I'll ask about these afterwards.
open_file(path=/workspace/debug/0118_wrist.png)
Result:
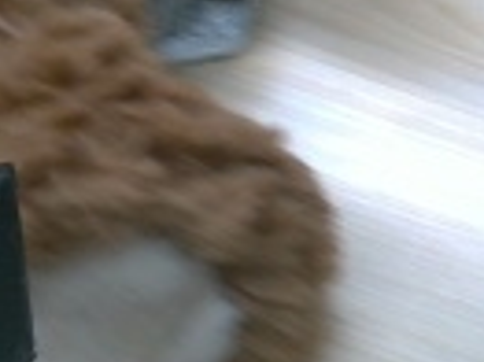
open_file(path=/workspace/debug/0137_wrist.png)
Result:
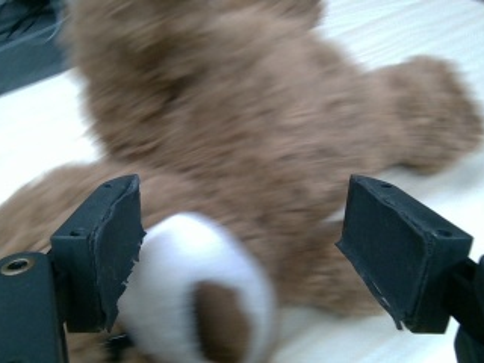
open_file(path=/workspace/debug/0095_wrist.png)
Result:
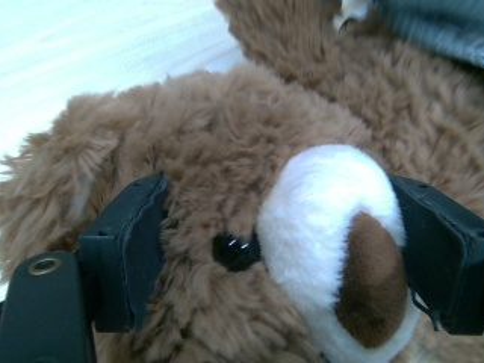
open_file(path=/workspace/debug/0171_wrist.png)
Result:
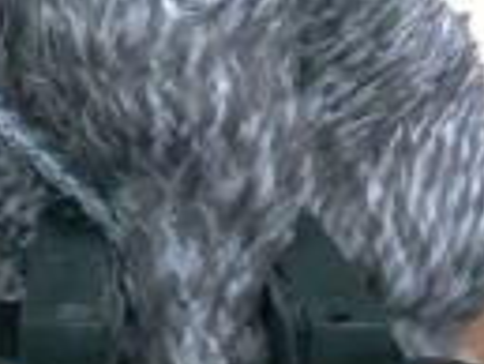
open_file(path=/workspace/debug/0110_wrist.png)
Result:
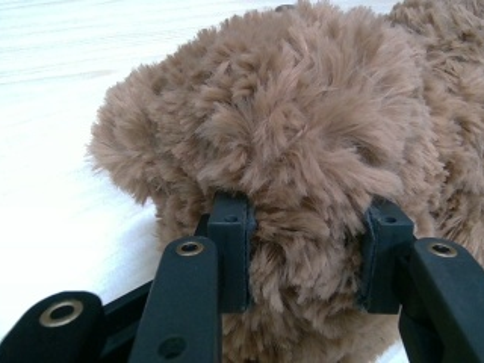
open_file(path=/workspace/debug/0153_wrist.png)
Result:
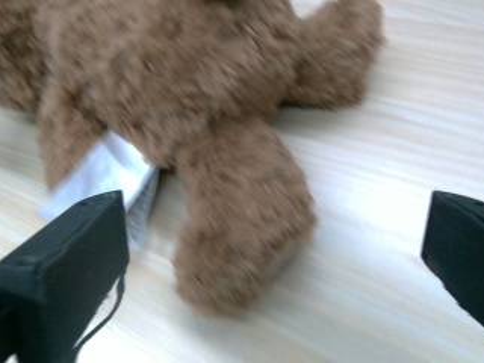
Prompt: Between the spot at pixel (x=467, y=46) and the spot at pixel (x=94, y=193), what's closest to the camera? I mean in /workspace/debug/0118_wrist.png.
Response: spot at pixel (x=94, y=193)

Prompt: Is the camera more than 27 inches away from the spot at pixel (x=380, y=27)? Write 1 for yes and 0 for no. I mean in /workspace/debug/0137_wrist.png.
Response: 0

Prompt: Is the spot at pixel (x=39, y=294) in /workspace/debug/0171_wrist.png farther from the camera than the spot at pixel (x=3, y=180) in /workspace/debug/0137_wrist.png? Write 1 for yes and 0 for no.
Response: 0

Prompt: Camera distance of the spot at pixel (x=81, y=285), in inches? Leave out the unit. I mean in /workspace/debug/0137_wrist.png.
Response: 2.6

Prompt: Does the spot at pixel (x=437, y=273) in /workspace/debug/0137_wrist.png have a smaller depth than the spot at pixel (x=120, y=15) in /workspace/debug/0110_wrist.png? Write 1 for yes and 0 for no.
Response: 1

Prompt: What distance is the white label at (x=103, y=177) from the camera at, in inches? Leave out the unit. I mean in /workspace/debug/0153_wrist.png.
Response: 7.6

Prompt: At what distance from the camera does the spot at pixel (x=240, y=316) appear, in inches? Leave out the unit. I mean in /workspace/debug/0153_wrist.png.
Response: 7.4

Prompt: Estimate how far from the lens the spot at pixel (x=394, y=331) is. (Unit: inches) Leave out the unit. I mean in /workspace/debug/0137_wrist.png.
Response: 7.4

